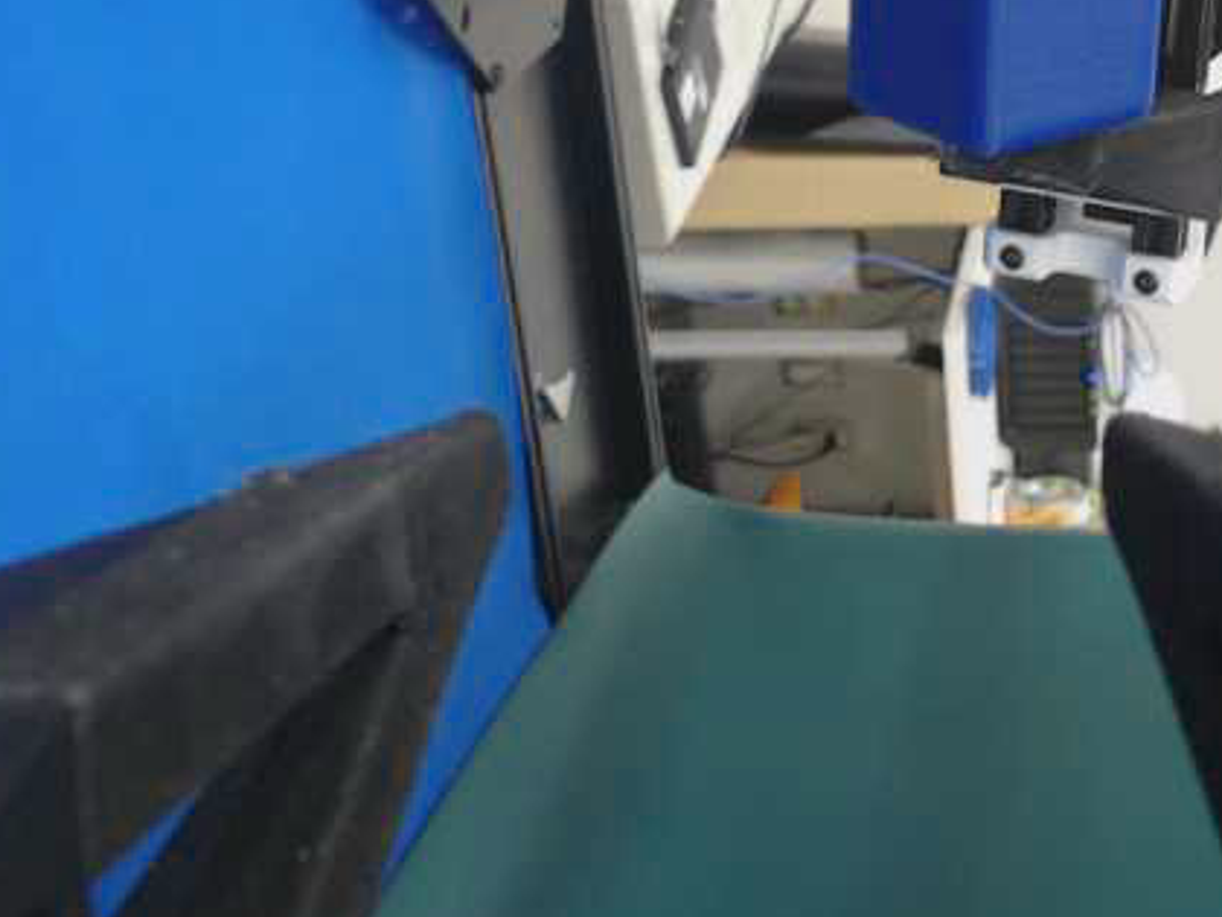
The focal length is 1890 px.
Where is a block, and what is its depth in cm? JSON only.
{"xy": [1008, 7], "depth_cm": 30.1}
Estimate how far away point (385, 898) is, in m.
0.714
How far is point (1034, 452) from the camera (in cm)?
249.2
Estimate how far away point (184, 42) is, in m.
0.580
